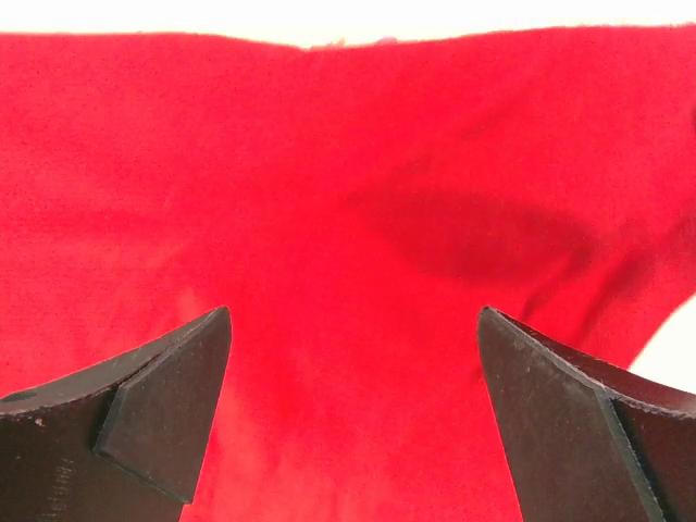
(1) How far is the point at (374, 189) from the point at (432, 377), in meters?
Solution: 0.103
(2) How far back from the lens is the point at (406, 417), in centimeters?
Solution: 23.7
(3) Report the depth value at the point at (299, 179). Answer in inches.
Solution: 7.6
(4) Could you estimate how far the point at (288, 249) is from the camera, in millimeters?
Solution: 209
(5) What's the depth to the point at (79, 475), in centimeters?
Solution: 6.8
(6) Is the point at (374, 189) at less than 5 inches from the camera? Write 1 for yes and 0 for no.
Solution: 0
